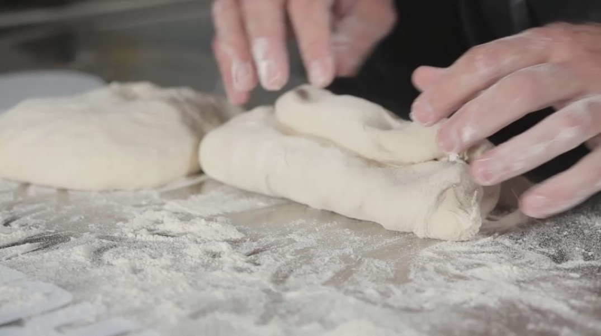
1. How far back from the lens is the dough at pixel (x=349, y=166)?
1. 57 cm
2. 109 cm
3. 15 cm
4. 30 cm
1
